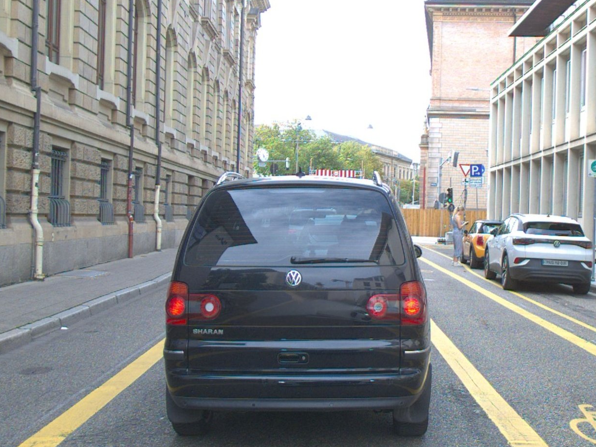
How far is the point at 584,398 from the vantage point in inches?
262

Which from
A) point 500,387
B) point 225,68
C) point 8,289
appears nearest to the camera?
point 500,387

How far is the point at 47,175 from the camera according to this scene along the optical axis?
16.3 meters

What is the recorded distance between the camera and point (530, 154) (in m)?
36.4

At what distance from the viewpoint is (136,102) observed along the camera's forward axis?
81.6 ft

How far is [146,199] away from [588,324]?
16.2m

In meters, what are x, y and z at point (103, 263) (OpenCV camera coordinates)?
(-4.80, 0.93, 19.86)

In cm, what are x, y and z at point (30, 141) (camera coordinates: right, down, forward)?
(-496, -145, 1497)

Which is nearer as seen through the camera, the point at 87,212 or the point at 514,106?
the point at 87,212

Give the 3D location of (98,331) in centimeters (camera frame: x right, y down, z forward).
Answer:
(-263, 136, 1060)

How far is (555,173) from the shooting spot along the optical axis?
30665mm

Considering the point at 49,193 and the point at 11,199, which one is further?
the point at 49,193

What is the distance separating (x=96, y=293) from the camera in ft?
45.1

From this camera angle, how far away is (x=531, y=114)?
36.3 m

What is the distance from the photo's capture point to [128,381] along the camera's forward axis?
7397 millimetres

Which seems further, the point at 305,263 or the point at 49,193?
the point at 49,193

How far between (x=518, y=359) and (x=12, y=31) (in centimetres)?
1081

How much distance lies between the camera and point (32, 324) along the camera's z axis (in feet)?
33.6

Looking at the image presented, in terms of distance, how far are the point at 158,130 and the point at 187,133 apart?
7.51 meters

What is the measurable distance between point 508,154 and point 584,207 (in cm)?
1385

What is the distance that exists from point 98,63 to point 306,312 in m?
16.1

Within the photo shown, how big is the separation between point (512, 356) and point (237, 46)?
40.0 metres

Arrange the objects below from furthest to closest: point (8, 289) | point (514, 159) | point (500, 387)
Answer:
point (514, 159), point (8, 289), point (500, 387)
